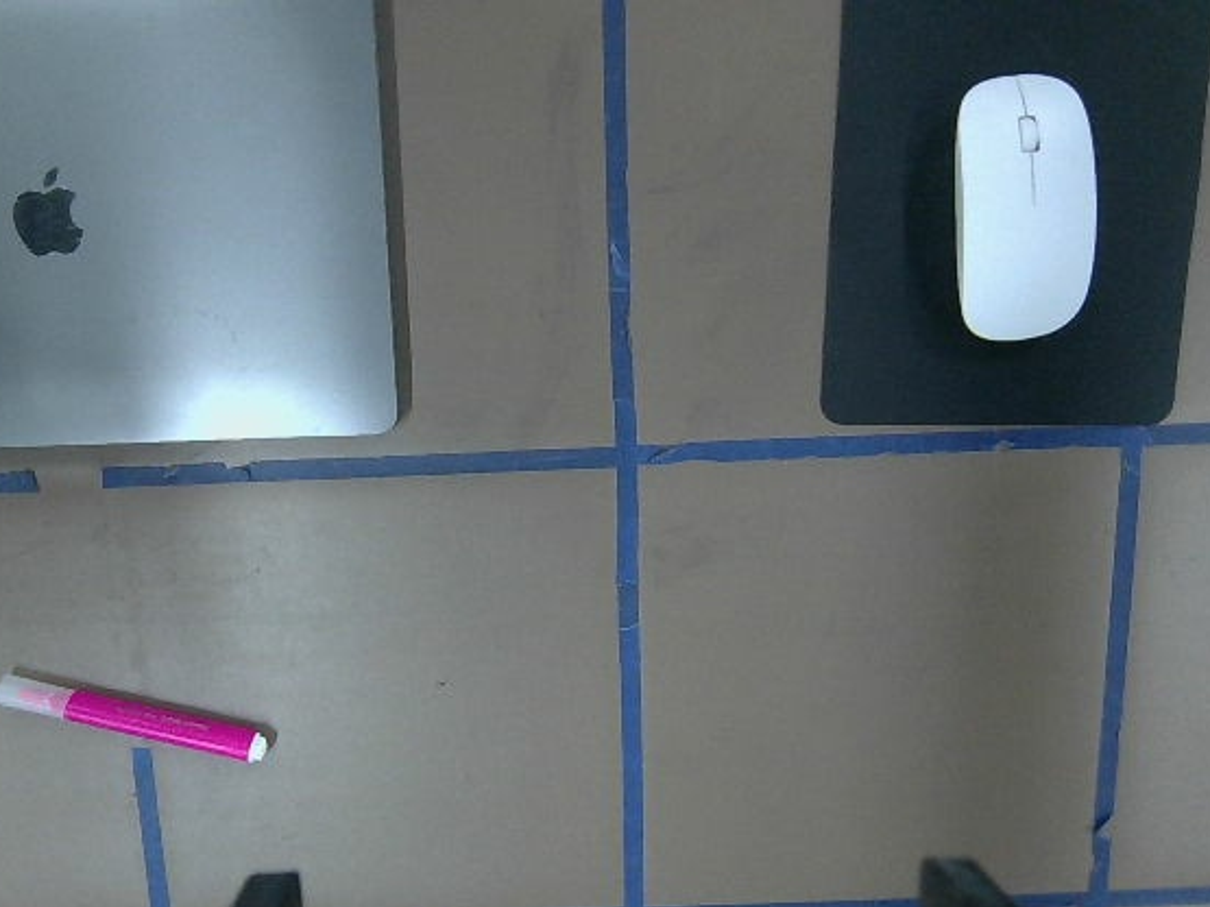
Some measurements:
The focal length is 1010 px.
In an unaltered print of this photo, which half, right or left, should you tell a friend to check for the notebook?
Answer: Left.
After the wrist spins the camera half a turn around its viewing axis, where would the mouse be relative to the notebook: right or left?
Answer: Left.
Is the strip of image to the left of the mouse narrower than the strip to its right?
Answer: No.
